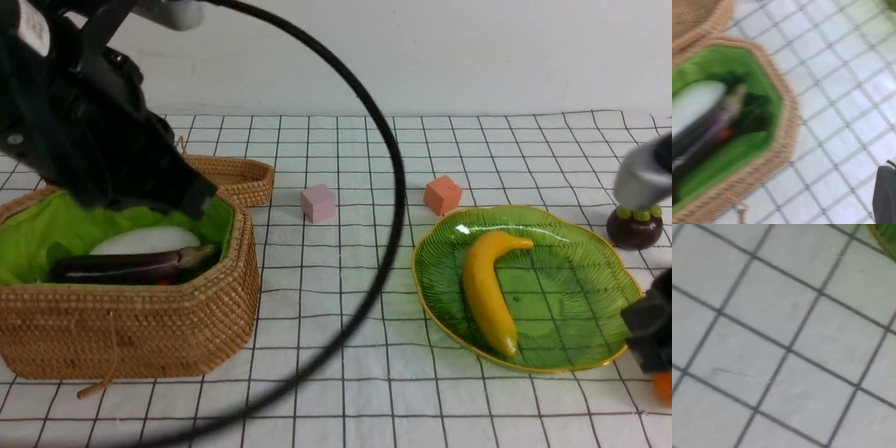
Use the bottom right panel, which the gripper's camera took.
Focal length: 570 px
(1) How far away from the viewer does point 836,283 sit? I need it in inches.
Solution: 14.0
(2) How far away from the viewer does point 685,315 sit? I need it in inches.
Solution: 13.8
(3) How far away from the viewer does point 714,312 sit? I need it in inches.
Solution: 13.8
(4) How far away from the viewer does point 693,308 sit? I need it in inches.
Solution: 13.8
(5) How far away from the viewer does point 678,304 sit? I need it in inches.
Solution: 13.8
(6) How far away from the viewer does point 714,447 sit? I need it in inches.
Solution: 13.4
